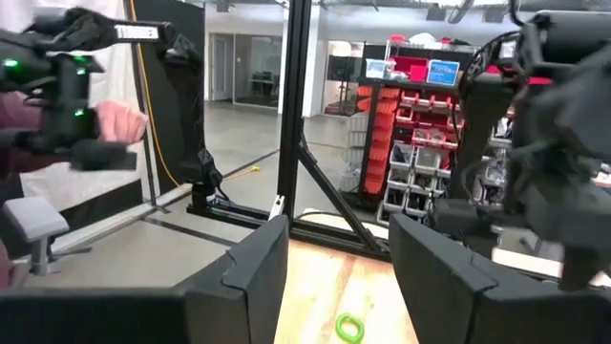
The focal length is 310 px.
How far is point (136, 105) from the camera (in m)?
2.536
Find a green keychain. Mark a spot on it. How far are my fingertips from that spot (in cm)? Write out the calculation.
Where the fingertips would meet: pixel (336, 226), depth ≈ 10.9 cm
Green keychain: pixel (347, 318), depth ≈ 52.4 cm
Ahead = object depth - fingertip depth = 52.4 - 10.9 = 41.5 cm
Right of the fingertips ≈ 5.8 cm
Down from the fingertips ≈ 22.8 cm
Total distance = sqrt(ahead^2 + right^2 + down^2) = sqrt(41.5^2 + 5.8^2 + 22.8^2) = 47.7 cm
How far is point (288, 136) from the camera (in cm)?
68.3
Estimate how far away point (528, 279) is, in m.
0.062
